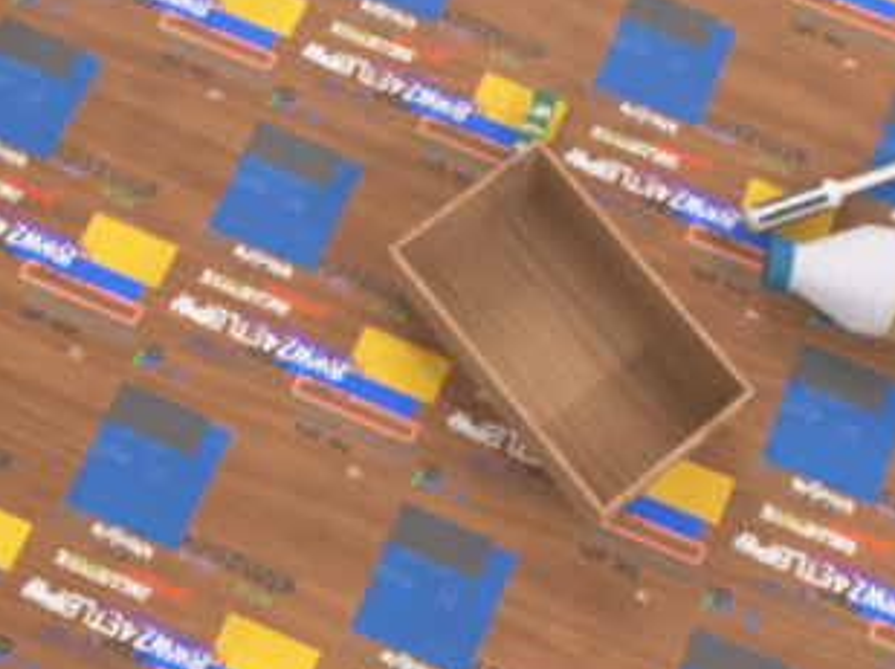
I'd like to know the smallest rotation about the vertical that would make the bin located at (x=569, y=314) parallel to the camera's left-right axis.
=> 52°
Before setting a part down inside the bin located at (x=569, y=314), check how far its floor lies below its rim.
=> 0.074 m
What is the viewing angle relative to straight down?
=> 14°
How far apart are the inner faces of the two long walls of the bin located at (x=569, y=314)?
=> 0.095 m
